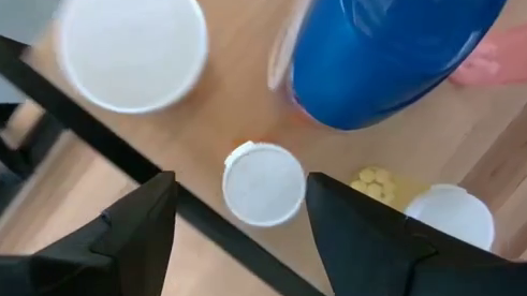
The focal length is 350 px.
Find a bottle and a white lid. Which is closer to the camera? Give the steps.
Bottle: pixel (406, 1), depth ≈ 7.8 cm
White lid: pixel (132, 33), depth ≈ 10.4 cm
Depths: 7.8 < 10.4
Closer: bottle
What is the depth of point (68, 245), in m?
0.061
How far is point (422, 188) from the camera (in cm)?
17.1
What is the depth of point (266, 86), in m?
0.169
